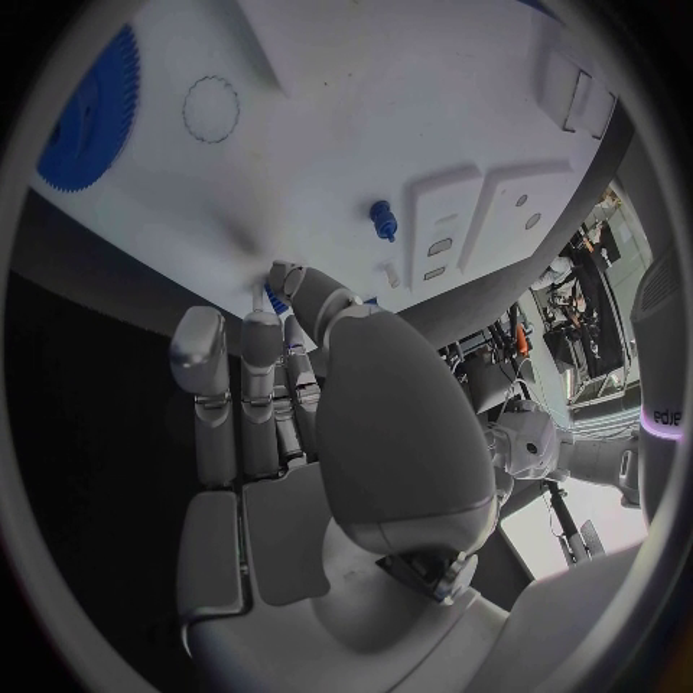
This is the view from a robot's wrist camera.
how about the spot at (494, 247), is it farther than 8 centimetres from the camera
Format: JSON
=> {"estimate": true}
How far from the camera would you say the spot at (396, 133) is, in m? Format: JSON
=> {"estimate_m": 0.070}
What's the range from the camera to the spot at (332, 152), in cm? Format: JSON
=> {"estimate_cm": 7.4}
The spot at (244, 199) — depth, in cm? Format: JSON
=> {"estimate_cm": 8.0}
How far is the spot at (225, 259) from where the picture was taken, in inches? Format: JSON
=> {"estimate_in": 4.2}
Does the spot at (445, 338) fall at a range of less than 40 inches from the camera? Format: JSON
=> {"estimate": true}
